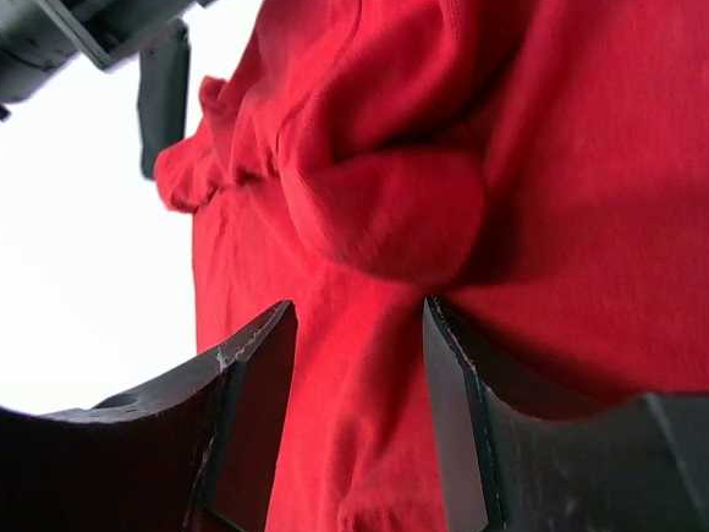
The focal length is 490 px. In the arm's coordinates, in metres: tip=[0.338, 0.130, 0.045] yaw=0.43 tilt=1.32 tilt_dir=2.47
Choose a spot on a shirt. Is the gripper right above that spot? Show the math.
Shirt: at (569, 136)
Where the gripper would land: (415, 312)
Gap right in the picture ≈ 0.063 m
Gap up in the picture ≈ 0.038 m
Picture right, in the arm's axes = (cos(yaw), sin(yaw)) = (cos(0.43), sin(0.43)) = (0.909, 0.417)
Picture up, in the arm's axes = (-sin(yaw), cos(yaw)) = (-0.417, 0.909)
Move = gap right * picture right + gap up * picture up = 0.063 * (0.909, 0.417) + 0.038 * (-0.417, 0.909) = (0.041, 0.061) m
Goal = tip + move = (0.338, 0.130) + (0.041, 0.061) = (0.379, 0.191) m
Distance to move = sqrt(0.041^2 + 0.061^2) = 0.073 m
Lined up (within 0.02 m)? 0.073 >= 0.02, so no
